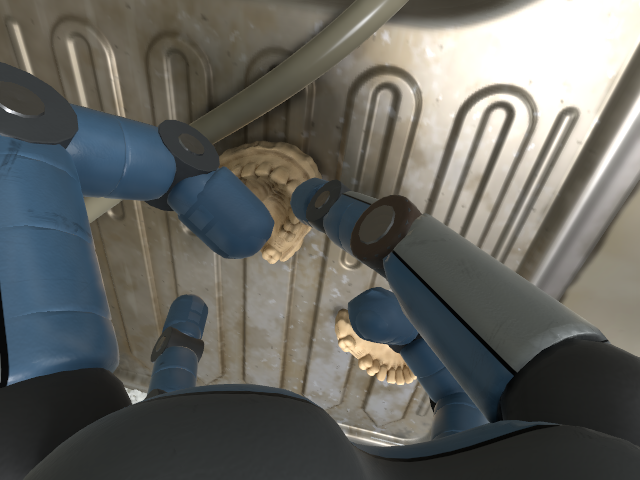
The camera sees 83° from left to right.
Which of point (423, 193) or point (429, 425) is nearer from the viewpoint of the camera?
point (423, 193)

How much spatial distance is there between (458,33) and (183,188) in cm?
15.3

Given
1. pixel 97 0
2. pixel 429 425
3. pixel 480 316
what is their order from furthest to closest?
pixel 429 425 → pixel 97 0 → pixel 480 316

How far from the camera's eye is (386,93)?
19.5cm

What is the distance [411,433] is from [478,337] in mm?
347

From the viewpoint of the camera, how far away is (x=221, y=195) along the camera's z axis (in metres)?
0.105

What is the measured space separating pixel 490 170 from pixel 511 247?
0.056 m

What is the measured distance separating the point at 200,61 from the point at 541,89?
0.179 metres

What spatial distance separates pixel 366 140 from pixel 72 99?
0.606 feet

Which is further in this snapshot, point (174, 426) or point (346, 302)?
point (346, 302)

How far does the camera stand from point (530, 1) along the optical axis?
16.4 centimetres

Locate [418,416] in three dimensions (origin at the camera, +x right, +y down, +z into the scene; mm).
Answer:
(92, 165, 340)

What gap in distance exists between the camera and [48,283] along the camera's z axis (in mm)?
55

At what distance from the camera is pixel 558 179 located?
0.666 ft

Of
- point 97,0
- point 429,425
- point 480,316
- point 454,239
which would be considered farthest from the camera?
point 429,425

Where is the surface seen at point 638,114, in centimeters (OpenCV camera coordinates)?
(15.1, -6.0, 17.3)

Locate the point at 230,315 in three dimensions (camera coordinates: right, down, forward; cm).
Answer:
(-7.7, 6.5, 31.2)

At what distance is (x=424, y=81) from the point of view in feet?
0.619

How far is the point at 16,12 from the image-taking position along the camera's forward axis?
0.681 ft

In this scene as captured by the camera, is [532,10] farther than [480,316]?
Yes

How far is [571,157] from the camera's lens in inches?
7.70

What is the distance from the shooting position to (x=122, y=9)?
7.74 inches
